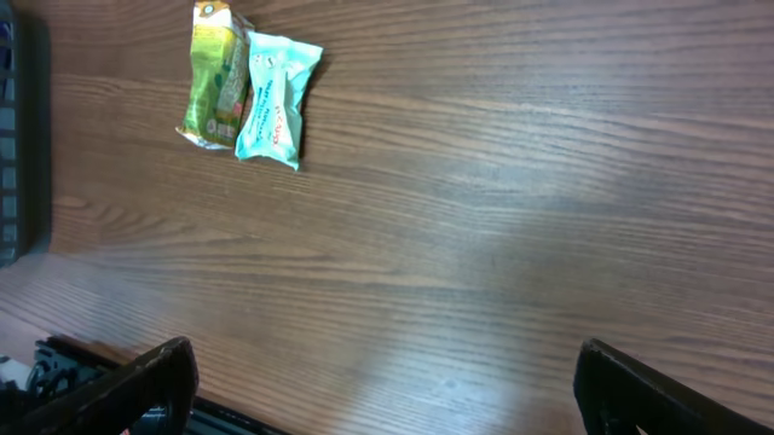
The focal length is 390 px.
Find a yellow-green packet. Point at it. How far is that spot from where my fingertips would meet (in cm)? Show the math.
Where the fingertips would meet: at (382, 359), depth ≈ 9.5 cm
Yellow-green packet: at (208, 128), depth ≈ 38.4 cm
Ahead = object depth − fingertip depth = 38.4 − 9.5 = 28.9 cm
Right of the fingertips ≈ -17.2 cm
Down from the fingertips ≈ -12.0 cm
Straight-line distance = √(ahead² + right² + down²) = √(28.9² + (-17.2)² + (-12.0)²) = 35.7 cm
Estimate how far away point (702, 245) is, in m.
0.294
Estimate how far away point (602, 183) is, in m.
0.314
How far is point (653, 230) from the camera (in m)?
0.304
